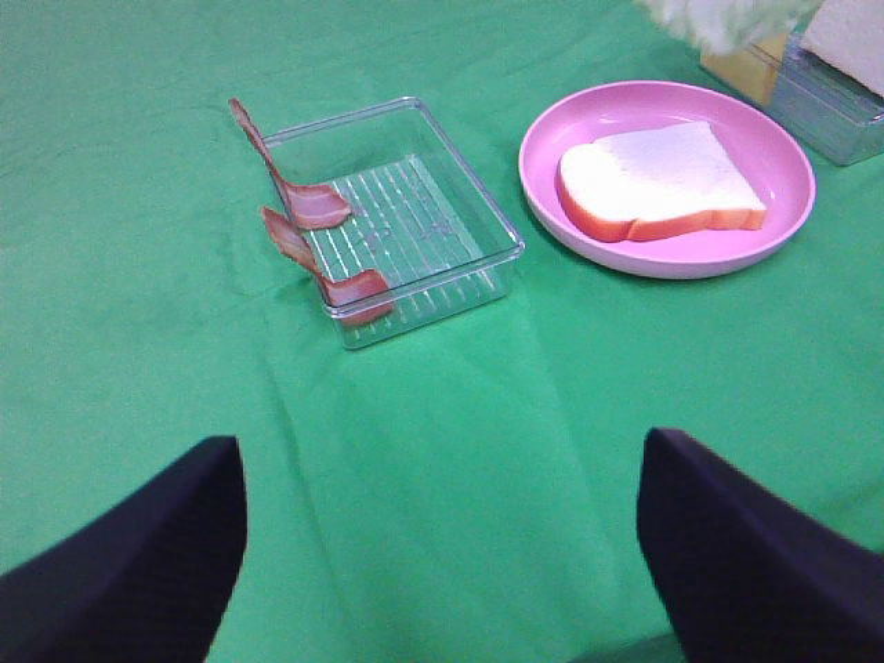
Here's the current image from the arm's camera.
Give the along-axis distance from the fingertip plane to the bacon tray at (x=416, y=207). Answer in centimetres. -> 42.0
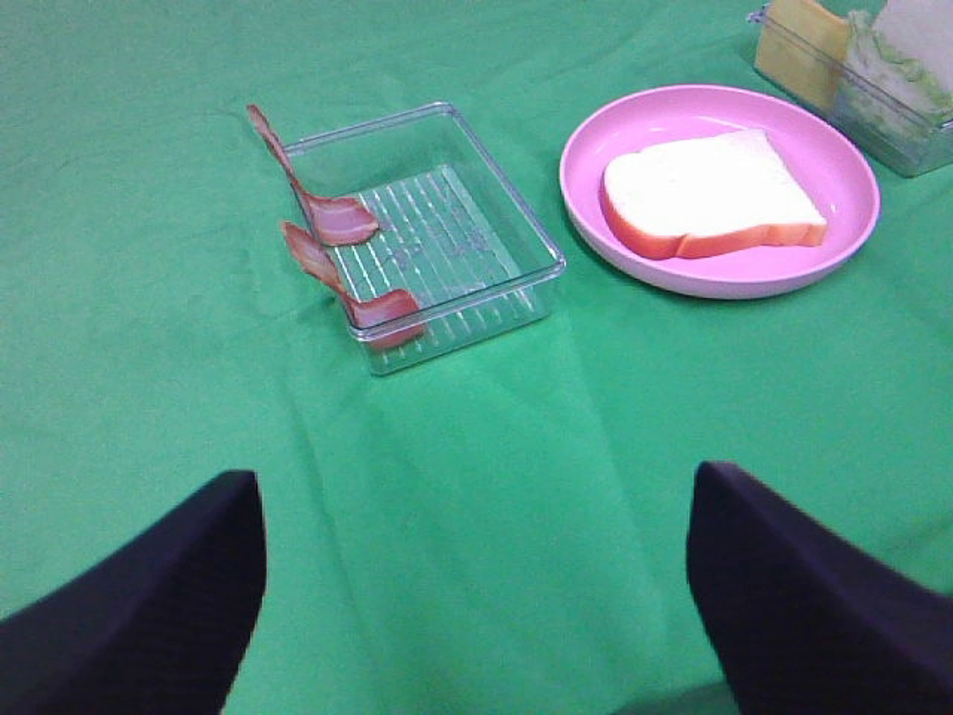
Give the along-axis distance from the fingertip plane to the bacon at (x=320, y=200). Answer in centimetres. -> 43.6
